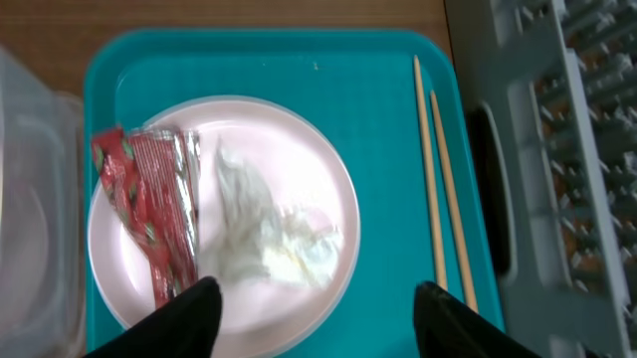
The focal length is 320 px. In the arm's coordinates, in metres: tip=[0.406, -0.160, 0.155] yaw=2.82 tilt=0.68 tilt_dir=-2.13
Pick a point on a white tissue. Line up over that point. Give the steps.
White tissue: at (265, 234)
Going straight down, the gripper lands at: (280, 264)
Gap right in the image ~ -0.012 m
Gap up in the image ~ 0.022 m
Image right, in the arm's axes = (cos(yaw), sin(yaw)) = (cos(2.82), sin(2.82)) = (-0.949, 0.316)
Image up, in the arm's axes = (-sin(yaw), cos(yaw)) = (-0.316, -0.949)
Move = gap right * image right + gap up * image up = -0.012 * (-0.949, 0.316) + 0.022 * (-0.316, -0.949) = (0.004, -0.025) m
Target = tip + move = (0.406, -0.160) + (0.004, -0.025) = (0.410, -0.185) m
Distance to move = sqrt(0.004**2 + (-0.025)**2) = 0.025 m
Lined up already (within 0.02 m)? 0.025 >= 0.02, so no
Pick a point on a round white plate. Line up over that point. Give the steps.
Round white plate: at (310, 139)
Going straight down, the gripper lands at: (280, 264)
Gap right in the image ~ 0.019 m
Gap up in the image ~ 0.094 m
Image right, in the arm's axes = (cos(yaw), sin(yaw)) = (cos(2.82), sin(2.82)) = (-0.949, 0.316)
Image up, in the arm's axes = (-sin(yaw), cos(yaw)) = (-0.316, -0.949)
Move = gap right * image right + gap up * image up = 0.019 * (-0.949, 0.316) + 0.094 * (-0.316, -0.949) = (-0.048, -0.083) m
Target = tip + move = (0.406, -0.160) + (-0.048, -0.083) = (0.358, -0.243) m
Distance to move = sqrt((-0.048)**2 + (-0.083)**2) = 0.096 m
Lined up already (within 0.02 m)? 0.096 >= 0.02, so no
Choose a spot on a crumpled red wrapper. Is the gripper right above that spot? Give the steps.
Crumpled red wrapper: at (149, 215)
Going straight down, the gripper lands at: (280, 264)
Gap right in the image ~ -0.085 m
Gap up in the image ~ 0.032 m
Image right, in the arm's axes = (cos(yaw), sin(yaw)) = (cos(2.82), sin(2.82)) = (-0.949, 0.316)
Image up, in the arm's axes = (-sin(yaw), cos(yaw)) = (-0.316, -0.949)
Move = gap right * image right + gap up * image up = -0.085 * (-0.949, 0.316) + 0.032 * (-0.316, -0.949) = (0.071, -0.057) m
Target = tip + move = (0.406, -0.160) + (0.071, -0.057) = (0.477, -0.217) m
Distance to move = sqrt(0.071**2 + (-0.057)**2) = 0.091 m
Lined up (within 0.02 m)? 0.091 >= 0.02, so no
